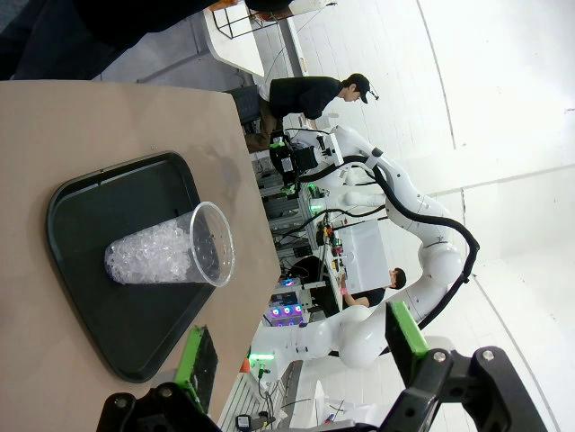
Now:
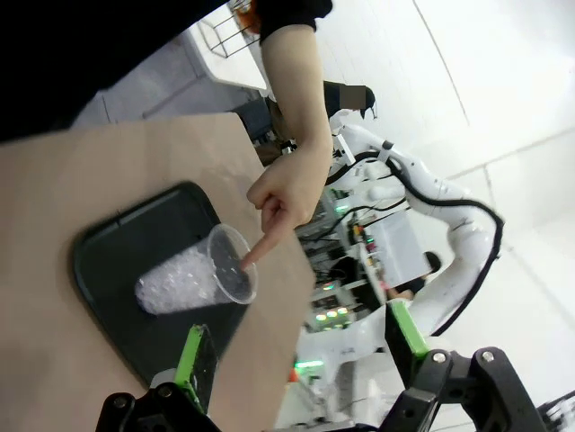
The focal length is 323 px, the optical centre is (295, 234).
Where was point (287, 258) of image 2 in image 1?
[257, 248]
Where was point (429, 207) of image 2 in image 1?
[408, 220]
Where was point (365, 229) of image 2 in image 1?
[334, 232]
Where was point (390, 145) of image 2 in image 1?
[379, 153]
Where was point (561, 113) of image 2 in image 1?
[547, 153]
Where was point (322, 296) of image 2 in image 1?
[281, 291]
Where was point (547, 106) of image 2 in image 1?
[535, 144]
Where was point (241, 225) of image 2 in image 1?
[218, 207]
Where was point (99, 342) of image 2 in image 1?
[61, 304]
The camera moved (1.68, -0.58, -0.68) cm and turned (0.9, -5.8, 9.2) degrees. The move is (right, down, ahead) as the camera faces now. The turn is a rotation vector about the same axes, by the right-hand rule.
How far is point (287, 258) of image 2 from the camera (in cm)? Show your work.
Match in image 1: (257, 248)
Lens distortion: small
With the camera's turn undone = (257, 248) rotated by (-0.9, 5.8, -9.2) degrees = (293, 256)
Shift in x = 293 − 287 = 6 px, too small to triangulate
Estimated depth ≈ 93.1 cm
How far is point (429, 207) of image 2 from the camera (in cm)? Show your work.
Match in image 1: (408, 220)
Lens distortion: too large to triangulate
Estimated depth ≈ 77.4 cm
